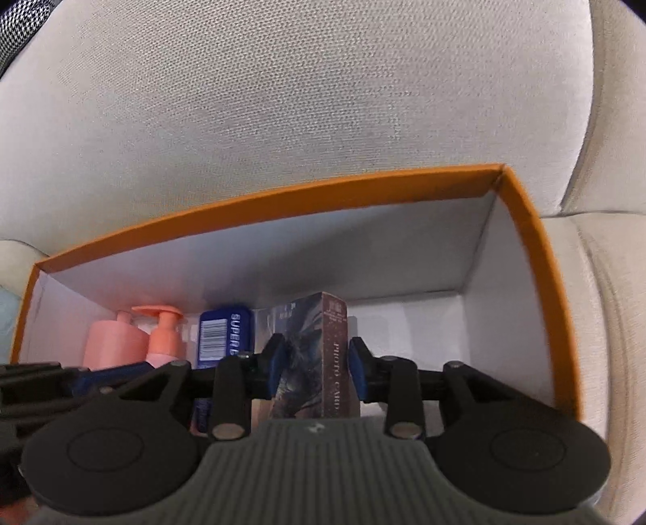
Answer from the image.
Operator: Work out how far the spot at x=505, y=415 is from the camera's viewpoint. Say it as you would aloud.
Robot: Six centimetres.
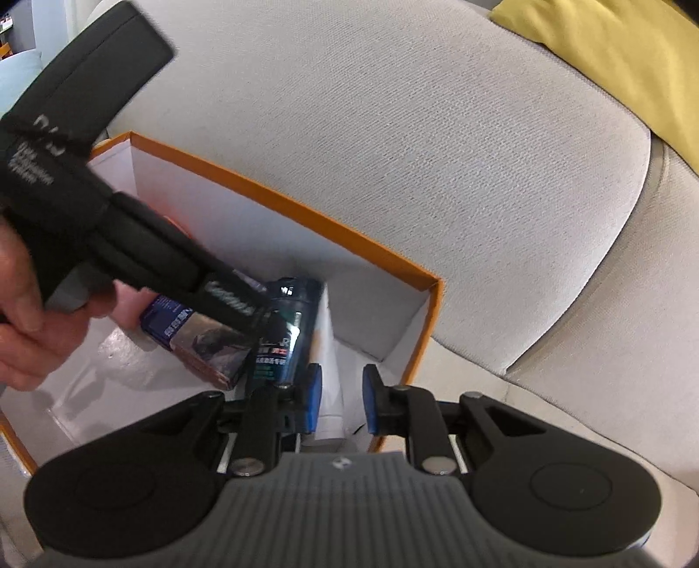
Operator: Work out how far the spot at x=196, y=414 is from the camera's viewpoint. Say it as you would aloud.
Robot: Seven centimetres.
